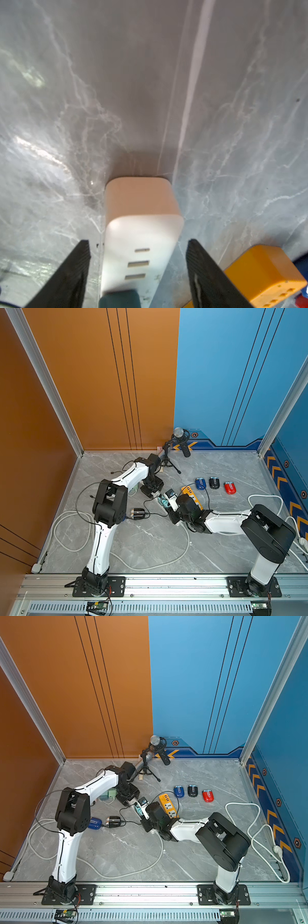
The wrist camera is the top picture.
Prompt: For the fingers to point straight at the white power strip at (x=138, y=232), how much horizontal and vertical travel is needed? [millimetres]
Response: 1mm to the left; 19mm up

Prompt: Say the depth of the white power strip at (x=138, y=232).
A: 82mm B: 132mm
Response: A

